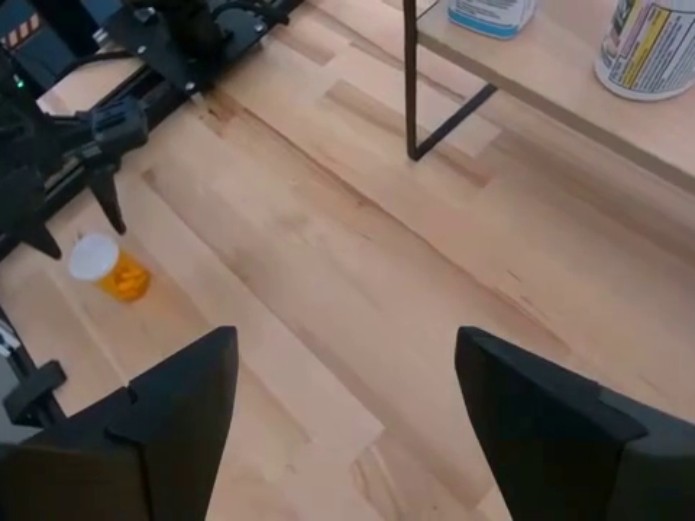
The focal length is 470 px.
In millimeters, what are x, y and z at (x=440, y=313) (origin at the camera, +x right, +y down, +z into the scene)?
(75, 43, 391)

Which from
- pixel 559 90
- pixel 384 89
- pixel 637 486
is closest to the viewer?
pixel 637 486

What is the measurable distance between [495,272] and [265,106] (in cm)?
30.4

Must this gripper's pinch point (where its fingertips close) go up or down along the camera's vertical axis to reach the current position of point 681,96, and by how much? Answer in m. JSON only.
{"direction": "up", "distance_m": 0.109}

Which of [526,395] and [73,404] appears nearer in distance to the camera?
[526,395]

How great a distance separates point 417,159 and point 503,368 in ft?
1.27

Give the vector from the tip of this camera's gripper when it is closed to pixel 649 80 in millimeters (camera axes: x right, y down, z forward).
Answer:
(161, -116, 158)

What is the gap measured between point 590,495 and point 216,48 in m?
0.57

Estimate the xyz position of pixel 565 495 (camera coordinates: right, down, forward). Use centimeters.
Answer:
(3.2, 3.5, 7.2)

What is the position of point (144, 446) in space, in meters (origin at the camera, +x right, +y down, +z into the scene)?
(-0.026, 0.024, 0.057)

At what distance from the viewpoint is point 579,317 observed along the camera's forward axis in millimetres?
374

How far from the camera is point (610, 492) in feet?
0.21

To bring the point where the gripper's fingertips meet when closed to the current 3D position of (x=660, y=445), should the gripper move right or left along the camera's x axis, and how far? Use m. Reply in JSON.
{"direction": "right", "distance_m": 0.037}

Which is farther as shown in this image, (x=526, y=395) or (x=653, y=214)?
(x=653, y=214)

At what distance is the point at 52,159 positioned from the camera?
0.31 m

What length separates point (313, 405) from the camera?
0.37m

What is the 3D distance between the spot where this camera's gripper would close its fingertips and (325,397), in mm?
281

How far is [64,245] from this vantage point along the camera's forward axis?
1.578ft

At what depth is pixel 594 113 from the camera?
0.900ft

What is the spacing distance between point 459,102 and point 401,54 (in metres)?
0.09

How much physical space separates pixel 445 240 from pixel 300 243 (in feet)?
0.43

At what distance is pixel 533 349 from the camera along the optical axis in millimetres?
369

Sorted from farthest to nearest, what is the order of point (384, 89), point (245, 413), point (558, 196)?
point (384, 89)
point (558, 196)
point (245, 413)

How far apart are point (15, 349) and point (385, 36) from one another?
51.2cm

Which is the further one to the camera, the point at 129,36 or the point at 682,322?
the point at 129,36

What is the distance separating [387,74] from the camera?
509 mm

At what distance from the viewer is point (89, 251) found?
15.37 inches
